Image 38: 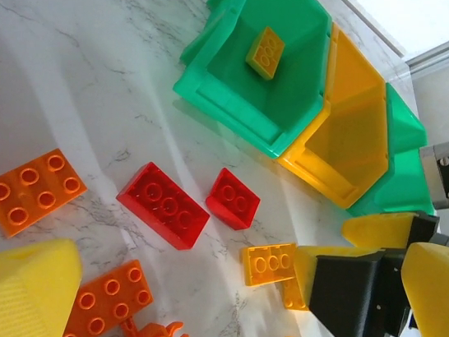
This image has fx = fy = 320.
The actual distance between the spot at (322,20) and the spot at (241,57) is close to 100 millimeters.
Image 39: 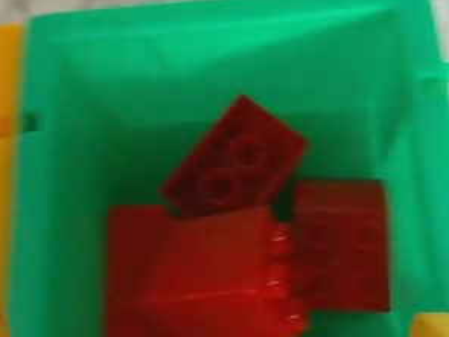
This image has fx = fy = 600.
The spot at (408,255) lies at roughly 178 millimeters from the camera.
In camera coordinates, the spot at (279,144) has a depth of 216 millimeters.
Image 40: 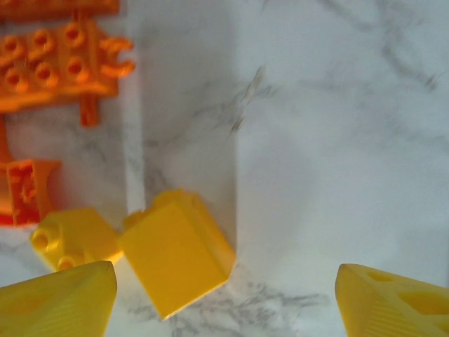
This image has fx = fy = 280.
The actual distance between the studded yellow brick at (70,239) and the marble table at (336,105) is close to 134 millimeters.
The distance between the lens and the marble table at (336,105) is 130 millimeters.
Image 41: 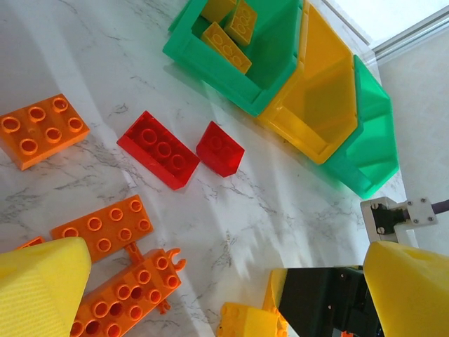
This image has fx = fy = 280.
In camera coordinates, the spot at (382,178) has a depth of 405 millimeters.
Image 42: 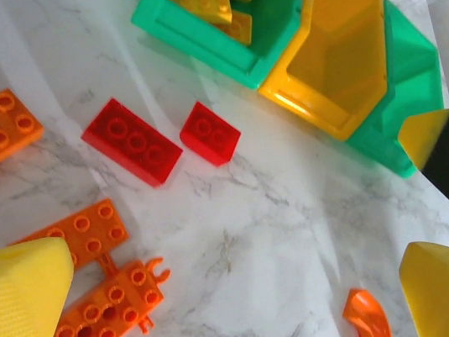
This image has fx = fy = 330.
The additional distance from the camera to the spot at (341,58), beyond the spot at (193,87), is 95 millimeters.
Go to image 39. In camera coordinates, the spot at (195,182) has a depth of 216 millimeters.
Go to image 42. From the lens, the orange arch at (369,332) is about 326 millimeters away.
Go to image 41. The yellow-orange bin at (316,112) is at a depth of 402 millimeters.
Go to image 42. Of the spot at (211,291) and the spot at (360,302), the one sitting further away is the spot at (360,302).
